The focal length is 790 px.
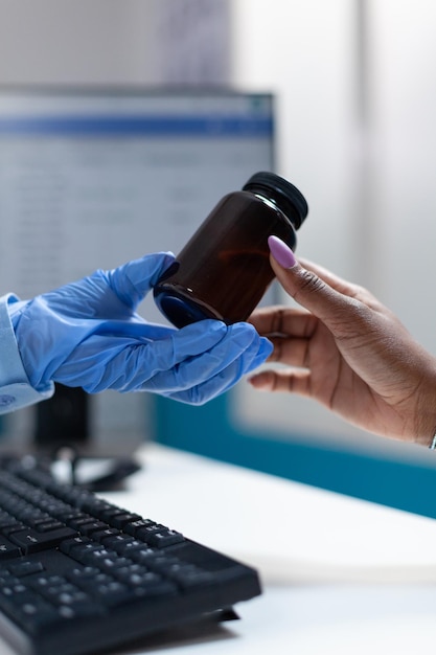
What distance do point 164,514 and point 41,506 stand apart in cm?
18

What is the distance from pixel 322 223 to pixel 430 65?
10.9 inches

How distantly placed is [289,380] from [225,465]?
370mm

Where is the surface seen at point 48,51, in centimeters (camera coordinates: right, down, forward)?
(-35, -58, 164)

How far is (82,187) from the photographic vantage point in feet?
3.60

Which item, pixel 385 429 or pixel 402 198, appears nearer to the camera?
pixel 385 429

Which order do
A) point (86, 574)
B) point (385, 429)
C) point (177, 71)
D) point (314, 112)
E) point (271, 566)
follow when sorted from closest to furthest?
point (86, 574) < point (271, 566) < point (385, 429) < point (314, 112) < point (177, 71)

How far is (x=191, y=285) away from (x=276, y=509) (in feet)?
1.08

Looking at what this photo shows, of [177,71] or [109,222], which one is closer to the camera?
[109,222]

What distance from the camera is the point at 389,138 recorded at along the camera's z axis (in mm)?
1059

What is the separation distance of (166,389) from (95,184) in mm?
523

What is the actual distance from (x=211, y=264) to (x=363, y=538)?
11.4 inches

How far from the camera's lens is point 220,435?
139 cm

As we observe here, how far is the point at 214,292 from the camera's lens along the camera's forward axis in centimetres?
60

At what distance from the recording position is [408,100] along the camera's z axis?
3.39ft

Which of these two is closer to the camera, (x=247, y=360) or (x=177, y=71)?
(x=247, y=360)

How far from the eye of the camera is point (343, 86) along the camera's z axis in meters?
1.15

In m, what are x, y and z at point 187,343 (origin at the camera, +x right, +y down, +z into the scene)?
(-0.02, 0.01, 0.61)

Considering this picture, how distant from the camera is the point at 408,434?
71 centimetres

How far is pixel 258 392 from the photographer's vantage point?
4.39 ft

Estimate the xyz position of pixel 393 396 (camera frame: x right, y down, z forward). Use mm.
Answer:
(155, 60, 694)

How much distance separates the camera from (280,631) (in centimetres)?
47

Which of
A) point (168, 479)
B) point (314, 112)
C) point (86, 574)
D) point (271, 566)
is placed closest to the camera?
point (86, 574)
